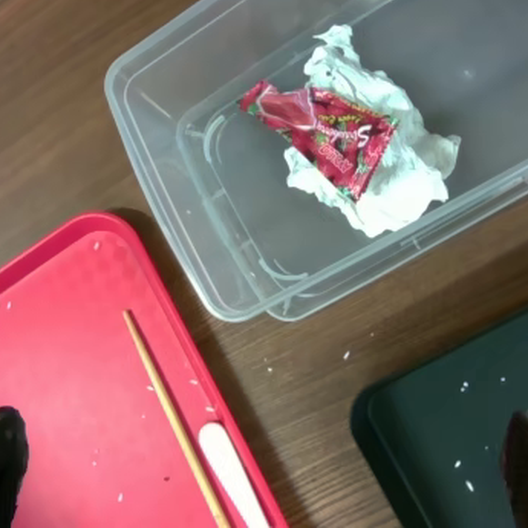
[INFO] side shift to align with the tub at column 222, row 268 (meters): left by 0.027
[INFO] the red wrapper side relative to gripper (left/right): right
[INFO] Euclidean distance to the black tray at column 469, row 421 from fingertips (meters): 0.280
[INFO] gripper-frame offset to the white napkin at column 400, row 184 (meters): right by 0.087, down by 0.022, forward by 0.237
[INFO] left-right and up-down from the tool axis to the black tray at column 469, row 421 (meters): right by 0.135, down by 0.167
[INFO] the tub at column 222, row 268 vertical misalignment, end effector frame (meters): down by 0.071
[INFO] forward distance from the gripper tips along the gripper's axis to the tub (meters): 0.213
